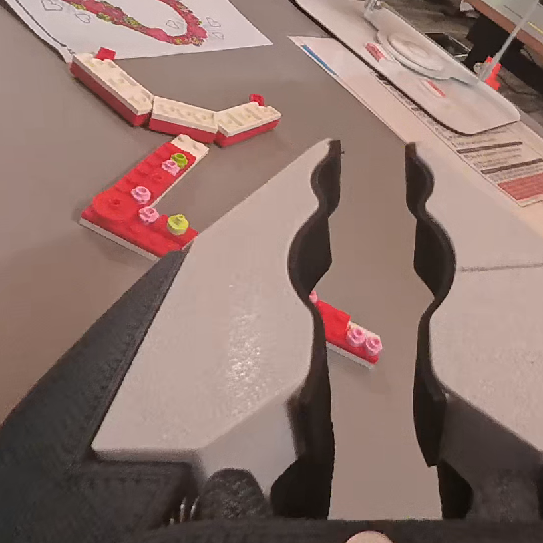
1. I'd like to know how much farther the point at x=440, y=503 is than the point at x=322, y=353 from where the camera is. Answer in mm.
115mm.
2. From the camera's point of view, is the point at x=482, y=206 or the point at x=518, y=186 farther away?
The point at x=518, y=186.
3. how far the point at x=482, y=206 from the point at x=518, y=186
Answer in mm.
330mm.
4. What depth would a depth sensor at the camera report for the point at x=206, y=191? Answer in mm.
263mm.
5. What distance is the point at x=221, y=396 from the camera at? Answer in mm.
76mm.
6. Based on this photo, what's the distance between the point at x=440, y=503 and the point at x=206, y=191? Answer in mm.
165mm.
